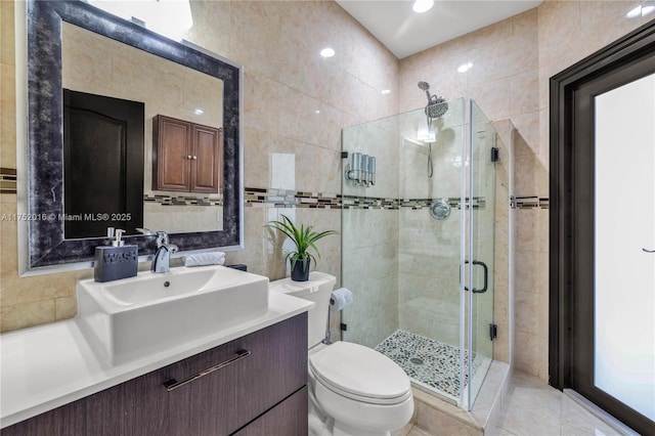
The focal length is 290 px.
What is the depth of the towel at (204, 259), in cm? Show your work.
Opposite edges: (182, 260), (225, 258)
Actual size: about 19.1 cm
Size in the image = sqrt((225 - 182)^2 + (260 - 258)^2) = 43 px
Depth = focal length * actual size / size in the image = 290 * 19.1 / 43 = 128.8 cm
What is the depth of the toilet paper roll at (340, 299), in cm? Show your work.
Opposite edges: (341, 287), (341, 310)
Actual size: about 14.6 cm
Size in the image = 310 - 287 = 23 px
Depth = focal length * actual size / size in the image = 290 * 14.6 / 23 = 184.1 cm
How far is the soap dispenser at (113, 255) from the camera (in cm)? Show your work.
Opposite edges: (115, 229), (115, 280)
Actual size: about 18.1 cm
Size in the image = 280 - 229 = 51 px
Depth = focal length * actual size / size in the image = 290 * 18.1 / 51 = 102.9 cm
